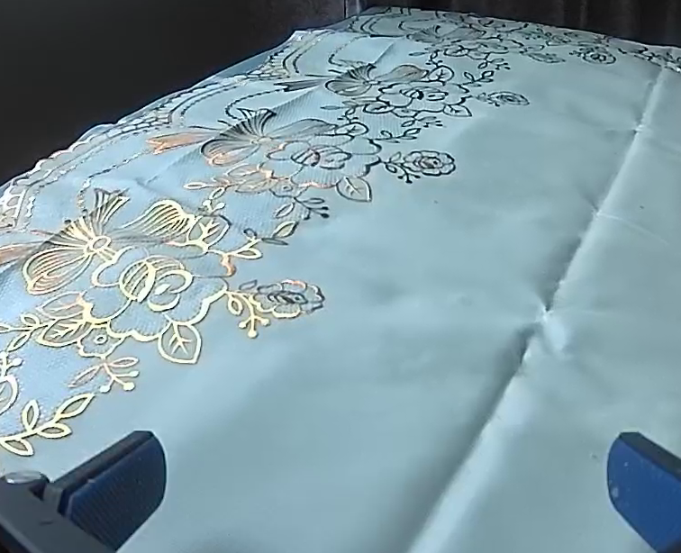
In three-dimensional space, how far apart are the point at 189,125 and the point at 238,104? Approx. 0.044 meters
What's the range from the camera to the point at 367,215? Approx. 0.283 meters
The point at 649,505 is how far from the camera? Approx. 0.112 meters
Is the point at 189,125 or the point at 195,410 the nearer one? The point at 195,410
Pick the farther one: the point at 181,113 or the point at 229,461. The point at 181,113
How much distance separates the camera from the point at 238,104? Approx. 0.409 meters
